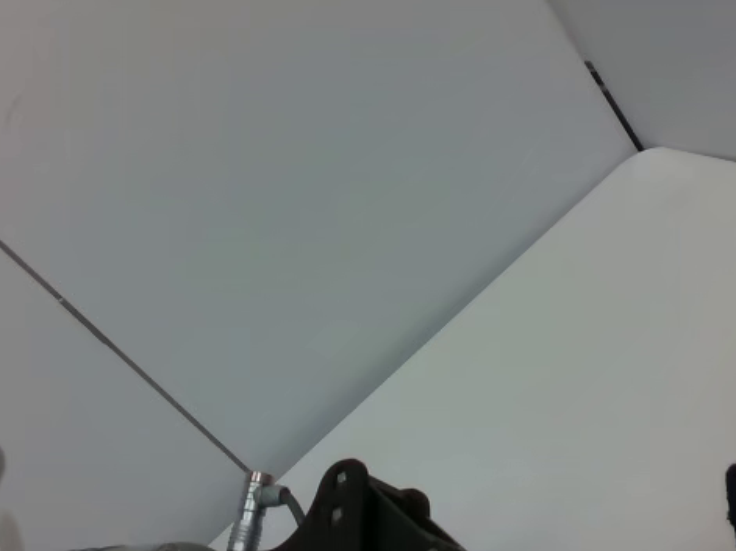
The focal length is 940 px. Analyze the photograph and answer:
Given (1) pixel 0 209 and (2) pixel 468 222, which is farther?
(2) pixel 468 222

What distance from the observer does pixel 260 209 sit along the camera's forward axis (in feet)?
2.214

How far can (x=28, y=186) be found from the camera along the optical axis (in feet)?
1.987

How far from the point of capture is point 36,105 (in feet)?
1.941

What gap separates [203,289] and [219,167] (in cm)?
8.9

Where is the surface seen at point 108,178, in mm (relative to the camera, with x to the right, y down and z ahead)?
(-170, -64, 624)

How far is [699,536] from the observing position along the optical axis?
45.6 centimetres

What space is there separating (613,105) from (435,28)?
0.174 m

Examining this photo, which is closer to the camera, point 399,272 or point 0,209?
point 0,209

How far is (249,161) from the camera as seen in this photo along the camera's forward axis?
660 mm

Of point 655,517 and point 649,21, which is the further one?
point 649,21

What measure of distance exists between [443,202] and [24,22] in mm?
322

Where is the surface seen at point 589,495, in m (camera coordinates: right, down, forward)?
(0.122, 0.122, 0.522)

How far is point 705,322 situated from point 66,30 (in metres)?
0.423

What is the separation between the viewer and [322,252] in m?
0.706

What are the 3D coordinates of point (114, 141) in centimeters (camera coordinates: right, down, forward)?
(-16.4, -8.7, 61.8)

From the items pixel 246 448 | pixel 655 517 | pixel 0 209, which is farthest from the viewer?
pixel 246 448

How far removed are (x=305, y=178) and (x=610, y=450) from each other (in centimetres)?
28.7

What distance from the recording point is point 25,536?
2.243 feet

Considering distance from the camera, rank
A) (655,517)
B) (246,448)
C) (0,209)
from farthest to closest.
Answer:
(246,448)
(0,209)
(655,517)

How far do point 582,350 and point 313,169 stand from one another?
22.7cm

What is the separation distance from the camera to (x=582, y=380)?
1.962 ft

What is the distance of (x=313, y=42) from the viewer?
651mm
